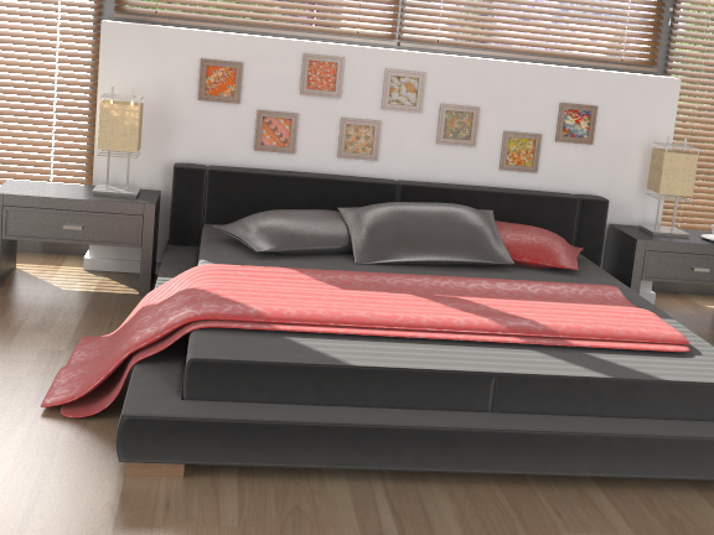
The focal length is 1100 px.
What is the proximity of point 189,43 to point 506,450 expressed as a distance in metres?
2.86

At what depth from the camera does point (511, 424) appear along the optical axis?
3.27 m

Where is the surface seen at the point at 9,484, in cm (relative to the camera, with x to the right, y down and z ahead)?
(-93, 58, 303)

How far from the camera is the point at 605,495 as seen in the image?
10.8 ft

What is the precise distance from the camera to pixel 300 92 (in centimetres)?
534

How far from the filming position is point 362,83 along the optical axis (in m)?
5.38

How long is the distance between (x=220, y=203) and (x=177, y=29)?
853mm

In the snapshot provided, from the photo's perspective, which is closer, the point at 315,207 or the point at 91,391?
the point at 91,391

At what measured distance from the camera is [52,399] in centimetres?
359

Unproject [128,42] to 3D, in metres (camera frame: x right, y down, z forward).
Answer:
(-1.08, -1.06, 5.21)

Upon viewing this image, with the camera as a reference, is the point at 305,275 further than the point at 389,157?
No

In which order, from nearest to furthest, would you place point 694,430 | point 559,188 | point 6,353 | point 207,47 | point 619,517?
point 619,517 < point 694,430 < point 6,353 < point 207,47 < point 559,188

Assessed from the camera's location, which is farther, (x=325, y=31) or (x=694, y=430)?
(x=325, y=31)

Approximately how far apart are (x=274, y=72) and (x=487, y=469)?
2.70m

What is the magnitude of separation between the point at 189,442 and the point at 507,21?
3.35 m

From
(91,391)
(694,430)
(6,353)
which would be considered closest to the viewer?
(694,430)

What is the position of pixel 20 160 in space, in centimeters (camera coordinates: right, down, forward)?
(-168, -54, 557)

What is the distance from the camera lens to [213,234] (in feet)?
16.4

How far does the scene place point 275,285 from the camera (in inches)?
160

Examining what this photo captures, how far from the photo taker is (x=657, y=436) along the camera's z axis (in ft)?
10.8

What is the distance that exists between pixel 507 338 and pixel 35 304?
85.6 inches

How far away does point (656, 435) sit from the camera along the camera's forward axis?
3.28 meters

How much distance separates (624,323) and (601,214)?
5.57 feet
